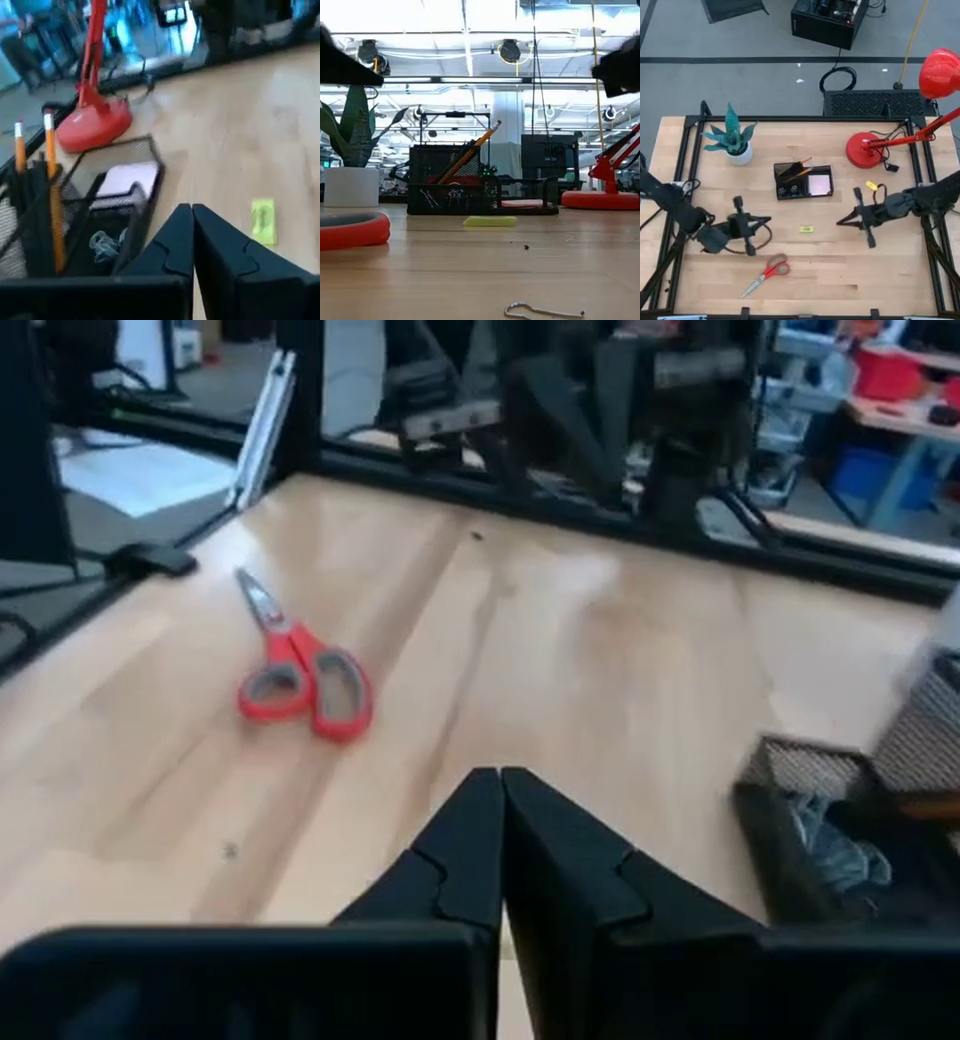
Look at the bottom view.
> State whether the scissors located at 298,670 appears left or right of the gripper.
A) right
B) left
B) left
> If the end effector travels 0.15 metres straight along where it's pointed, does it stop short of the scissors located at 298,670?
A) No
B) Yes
B) Yes
